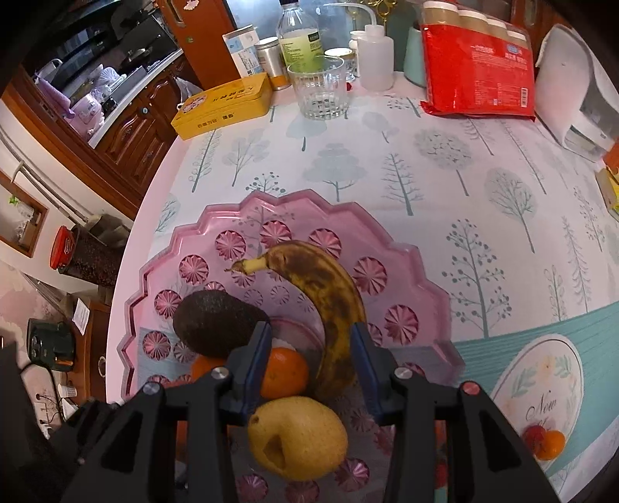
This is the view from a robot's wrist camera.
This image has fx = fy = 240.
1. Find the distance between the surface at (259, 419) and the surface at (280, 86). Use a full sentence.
The distance of the surface at (259, 419) from the surface at (280, 86) is about 51.1 centimeters.
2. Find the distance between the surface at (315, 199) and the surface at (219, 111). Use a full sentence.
The distance of the surface at (315, 199) from the surface at (219, 111) is about 30.4 centimeters.
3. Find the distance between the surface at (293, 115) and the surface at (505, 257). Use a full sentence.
The distance of the surface at (293, 115) from the surface at (505, 257) is about 35.8 centimeters.
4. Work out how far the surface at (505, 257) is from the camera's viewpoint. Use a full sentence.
The camera sees the surface at (505, 257) at a depth of 19.5 centimeters.
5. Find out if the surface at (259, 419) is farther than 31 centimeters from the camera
nope
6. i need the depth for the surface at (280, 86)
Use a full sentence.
Along the camera's viewing axis, the surface at (280, 86) is 36.3 centimeters out.
